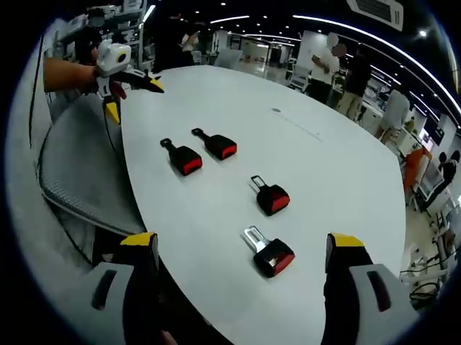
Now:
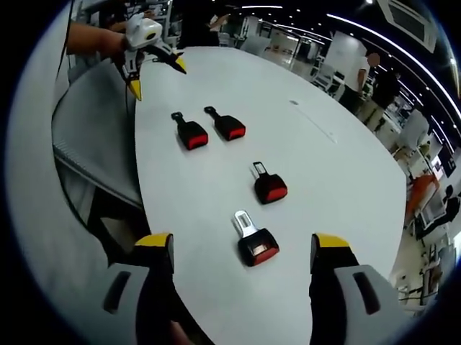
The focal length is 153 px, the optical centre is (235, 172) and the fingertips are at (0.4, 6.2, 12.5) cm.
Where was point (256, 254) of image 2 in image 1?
[274, 265]
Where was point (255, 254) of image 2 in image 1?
[273, 265]
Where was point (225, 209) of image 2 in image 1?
[232, 227]
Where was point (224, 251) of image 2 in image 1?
[241, 267]
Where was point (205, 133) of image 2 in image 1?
[198, 156]
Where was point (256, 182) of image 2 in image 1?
[257, 196]
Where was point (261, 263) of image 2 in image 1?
[280, 272]
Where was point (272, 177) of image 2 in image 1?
[273, 188]
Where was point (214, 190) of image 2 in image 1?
[218, 210]
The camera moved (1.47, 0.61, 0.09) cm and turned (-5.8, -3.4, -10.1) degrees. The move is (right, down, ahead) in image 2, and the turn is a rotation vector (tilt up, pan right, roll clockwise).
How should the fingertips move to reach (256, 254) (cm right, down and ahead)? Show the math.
In image 1: (274, 265)
Lens distortion: too large to triangulate
Depth ≈ 19.2 cm
Right of the camera ≈ 3.0 cm
Down from the camera ≈ 11.7 cm
Offset = (right, down, depth) - fingertips = (3.0, 11.7, 19.2) - (0.4, 6.2, 12.5) = (2.6, 5.5, 6.7) cm
Between the fingers? no
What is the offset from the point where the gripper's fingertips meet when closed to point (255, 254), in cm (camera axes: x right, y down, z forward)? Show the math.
In image 1: (273, 265)
Lens distortion: too large to triangulate
Depth ≈ 19.1 cm
Right of the camera ≈ 2.8 cm
Down from the camera ≈ 11.6 cm
Offset = (right, down, depth) - fingertips = (2.8, 11.6, 19.1) - (0.4, 6.2, 12.5) = (2.4, 5.4, 6.6) cm
Between the fingers? no
